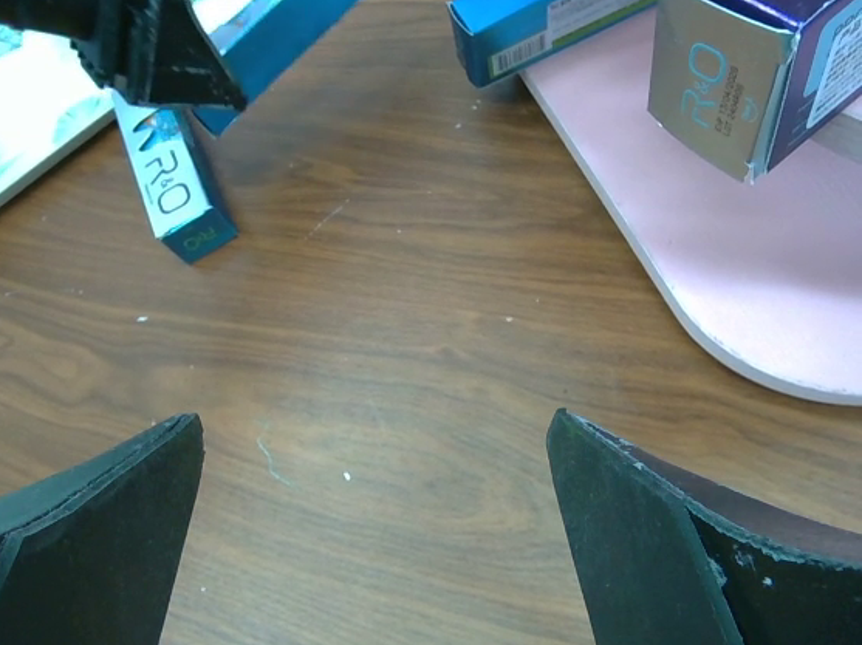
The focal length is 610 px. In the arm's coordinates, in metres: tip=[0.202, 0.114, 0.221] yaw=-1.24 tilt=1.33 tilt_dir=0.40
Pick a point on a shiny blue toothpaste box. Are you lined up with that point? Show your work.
Shiny blue toothpaste box: pixel (262, 17)
Going straight down, the gripper lands at: (486, 544)
Error right in the image ≈ -0.105 m
Error up in the image ≈ 0.316 m
Image right, in the arm's axes = (cos(yaw), sin(yaw)) = (cos(-1.24), sin(-1.24)) = (0.325, -0.946)
Image up, in the arm's axes = (-sin(yaw), cos(yaw)) = (0.946, 0.325)
Move = error right × image right + error up × image up = -0.105 × (0.325, -0.946) + 0.316 × (0.946, 0.325) = (0.265, 0.202) m
New position = tip + move = (0.202, 0.114) + (0.265, 0.202) = (0.467, 0.316) m
Length of the move = √(0.265² + 0.202²) = 0.333 m
Lined up (within 0.02 m)? 0.333 ≥ 0.02, so no
